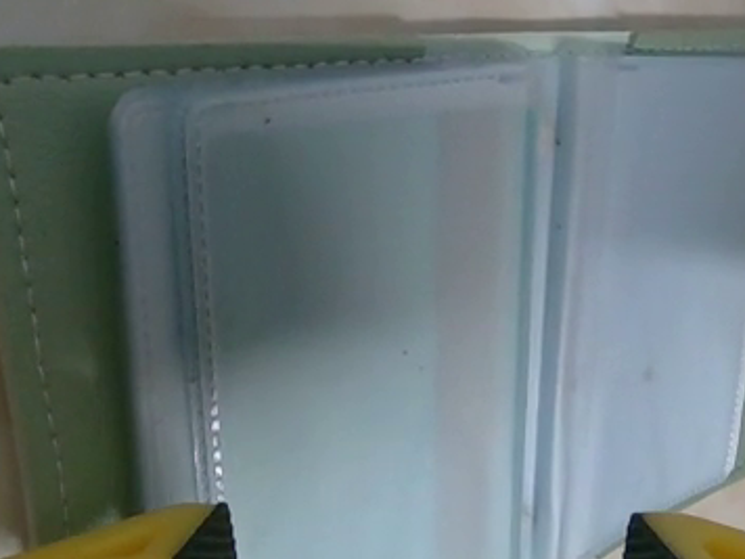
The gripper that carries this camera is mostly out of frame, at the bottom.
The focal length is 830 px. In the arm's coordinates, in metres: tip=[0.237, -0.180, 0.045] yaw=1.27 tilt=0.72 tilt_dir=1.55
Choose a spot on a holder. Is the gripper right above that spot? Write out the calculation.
Holder: at (396, 283)
Spot straight below the gripper: (312, 460)
Error right in the image ≈ 0.014 m
Error up in the image ≈ 0.022 m
Image right, in the arm's axes = (cos(yaw), sin(yaw)) = (cos(1.27), sin(1.27)) = (0.296, 0.955)
Image up, in the arm's axes = (-sin(yaw), cos(yaw)) = (-0.955, 0.296)
Move = error right × image right + error up × image up = 0.014 × (0.296, 0.955) + 0.022 × (-0.955, 0.296) = (-0.017, 0.020) m
Target = tip + move = (0.237, -0.180) + (-0.017, 0.020) = (0.220, -0.160) m
Length of the move = √((-0.017)² + 0.020²) = 0.026 m
Lined up (within 0.02 m)? 0.026 ≥ 0.02, so no
